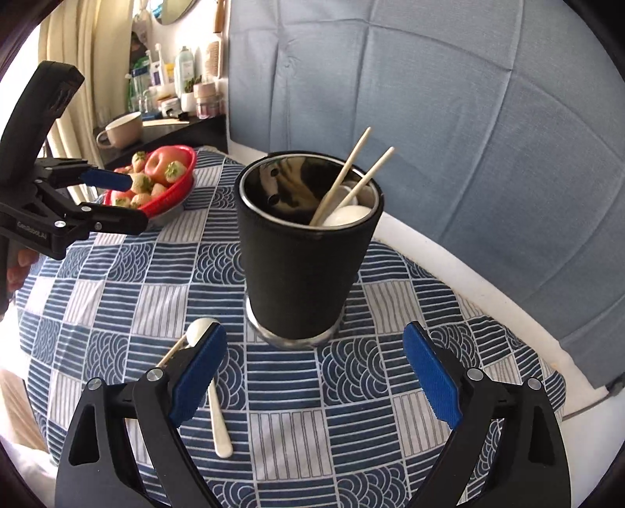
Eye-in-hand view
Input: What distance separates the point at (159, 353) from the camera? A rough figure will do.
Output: 21 centimetres
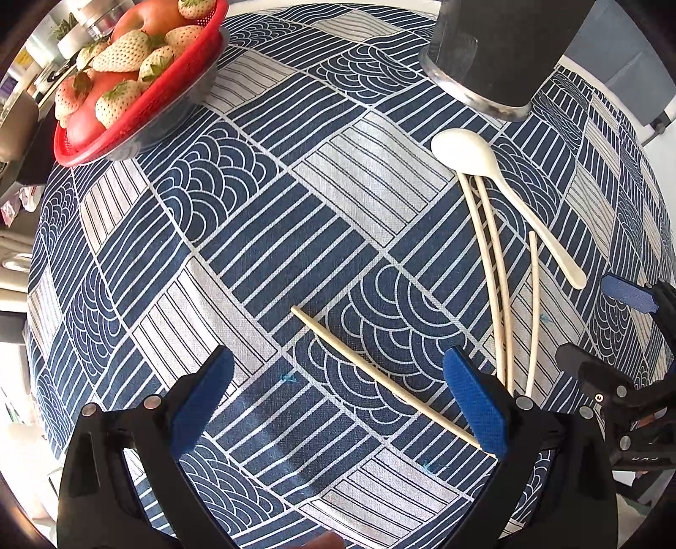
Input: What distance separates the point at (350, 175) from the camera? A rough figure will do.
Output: 14 centimetres
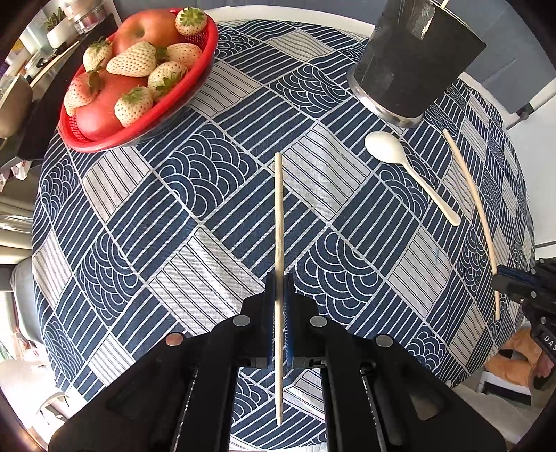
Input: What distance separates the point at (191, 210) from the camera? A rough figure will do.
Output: 17 centimetres
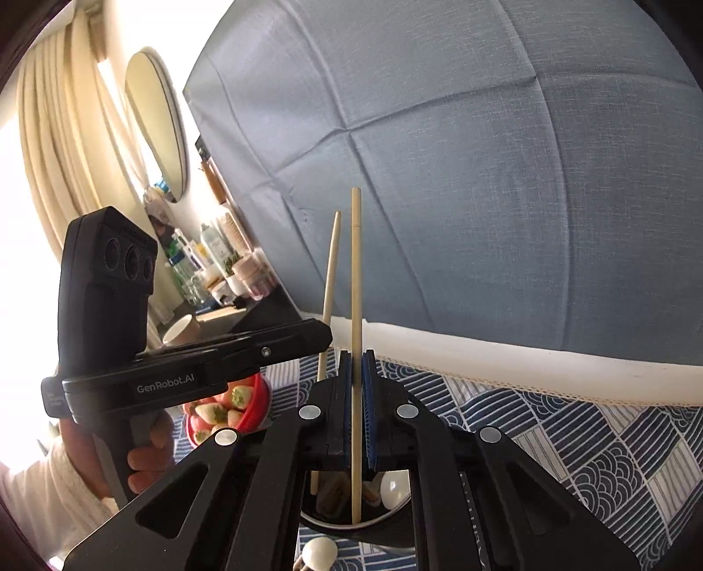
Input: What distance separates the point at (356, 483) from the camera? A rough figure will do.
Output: 11 centimetres
